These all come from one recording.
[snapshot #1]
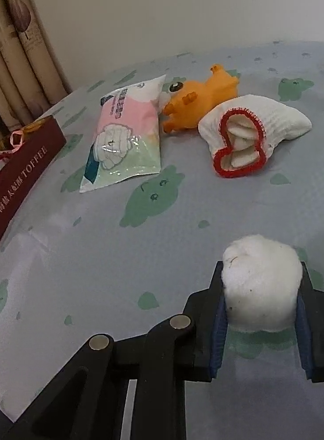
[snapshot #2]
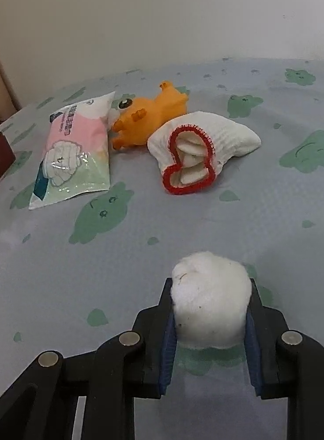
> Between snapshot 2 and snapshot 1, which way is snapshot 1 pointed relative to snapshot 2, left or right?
left
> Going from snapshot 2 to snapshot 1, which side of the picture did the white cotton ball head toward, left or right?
right
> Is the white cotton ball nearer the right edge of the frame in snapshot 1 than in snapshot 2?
yes
